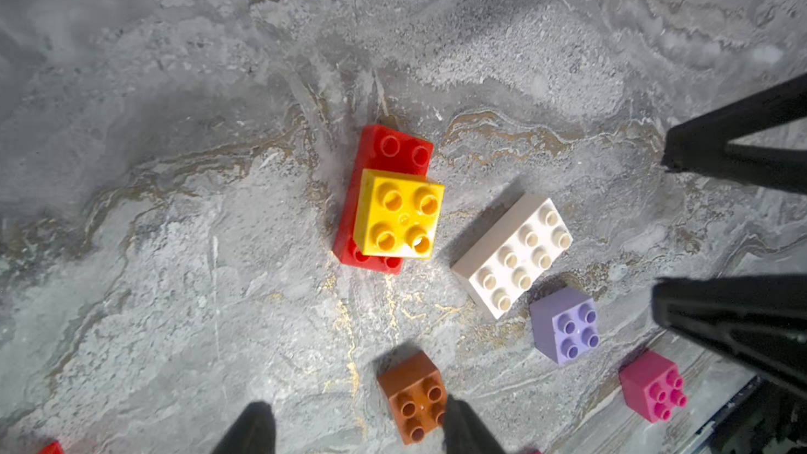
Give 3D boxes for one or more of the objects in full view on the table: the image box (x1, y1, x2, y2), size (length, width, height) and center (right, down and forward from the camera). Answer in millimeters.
1. white toy brick: [452, 194, 572, 319]; [64, 34, 23]; [58, 12, 216] mm

